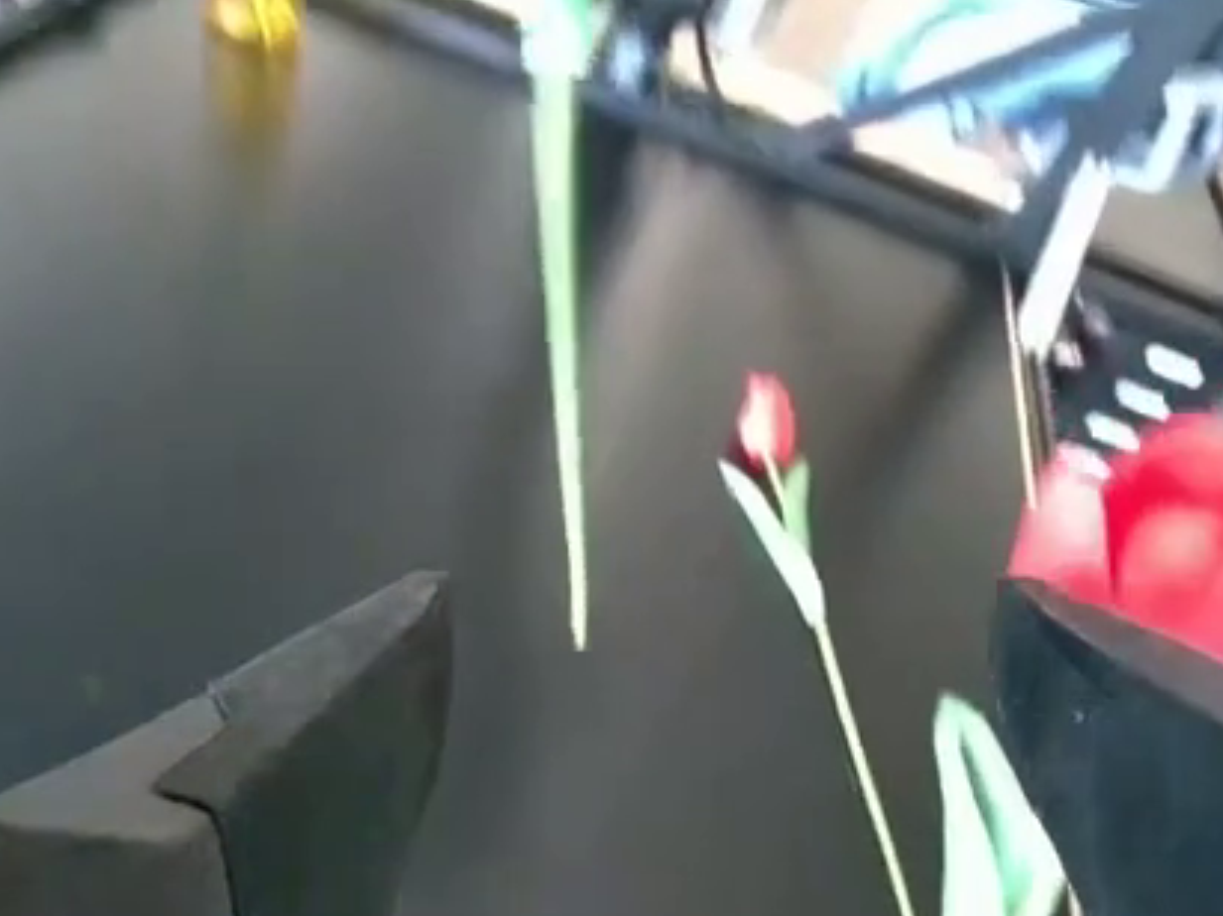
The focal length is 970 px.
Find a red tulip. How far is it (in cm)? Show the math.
Pixel: (769, 423)
Edge pixels: (766, 376), (766, 471)
Size in pixels = 471 − 376 = 95 px
True size ≈ 5.8 cm
Distance = focal length × true size ÷ size in pixels = 970 × 5.8 ÷ 95 = 59.2 cm
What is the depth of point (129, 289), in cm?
51.3
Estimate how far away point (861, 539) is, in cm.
55.8
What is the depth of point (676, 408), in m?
0.580
